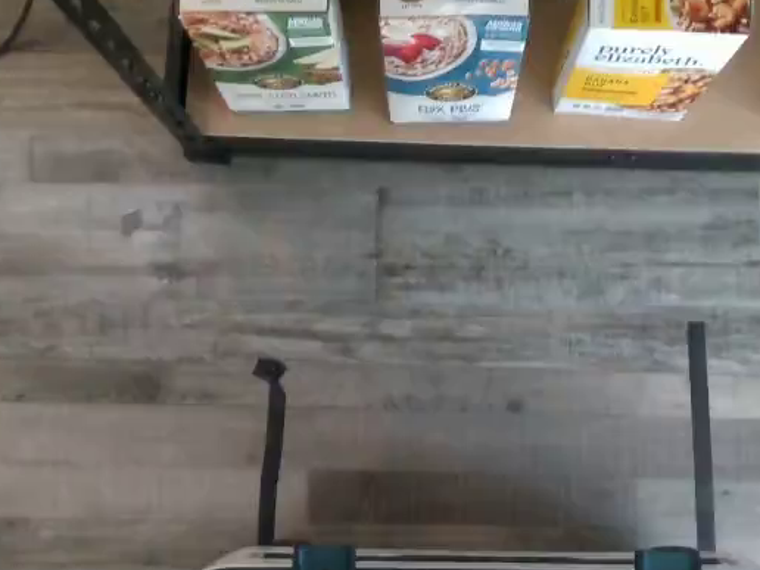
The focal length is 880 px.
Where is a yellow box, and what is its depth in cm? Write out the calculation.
Pixel: (656, 31)
Opposite edges: (567, 35), (738, 47)
Size in the image = sqrt((738 - 567)^2 + (47 - 35)^2) = 171 px
Real size: about 14.7 cm
Distance from the camera = focal length * real size / size in the image = 880 * 14.7 / 171 = 75.6 cm
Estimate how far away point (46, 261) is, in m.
1.00
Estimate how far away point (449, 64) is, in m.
0.79
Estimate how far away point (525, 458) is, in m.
0.95
